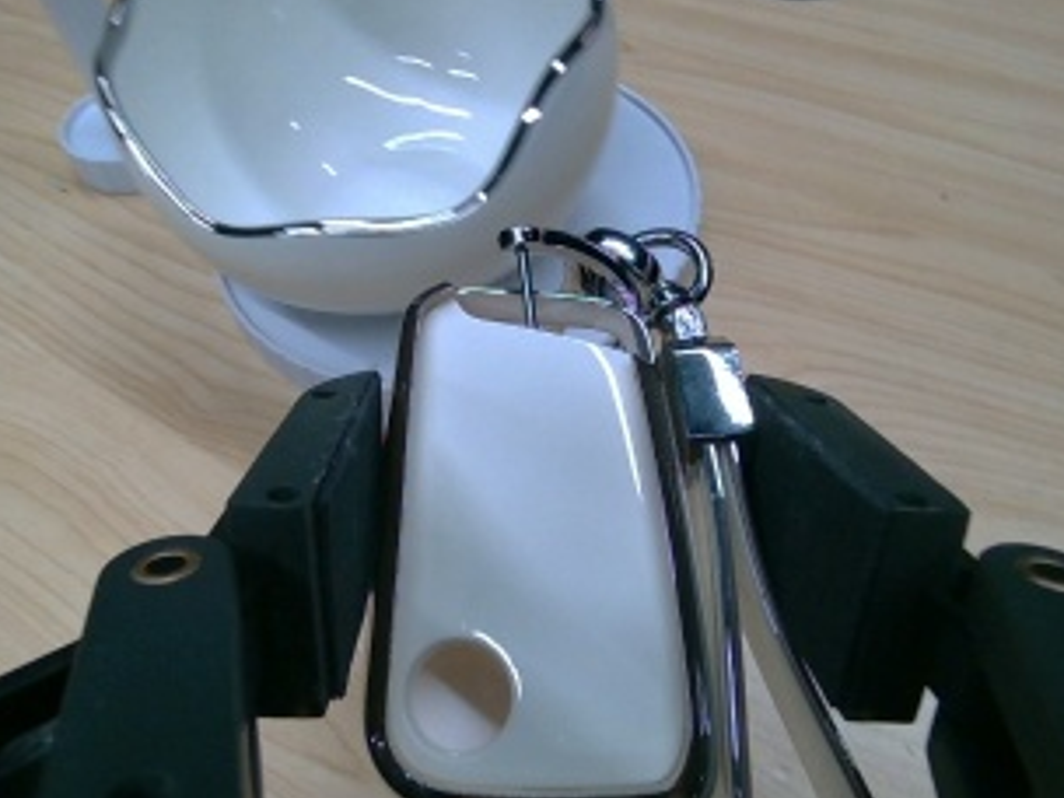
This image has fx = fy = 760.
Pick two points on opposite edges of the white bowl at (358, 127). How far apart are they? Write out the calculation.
Physical span ≈ 11.6 cm
Edge pixels: (127, 150), (596, 150)
Span in the image = 596 − 127 = 469 px
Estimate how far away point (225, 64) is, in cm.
24.0
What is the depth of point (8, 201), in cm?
30.6
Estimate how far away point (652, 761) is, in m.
0.070
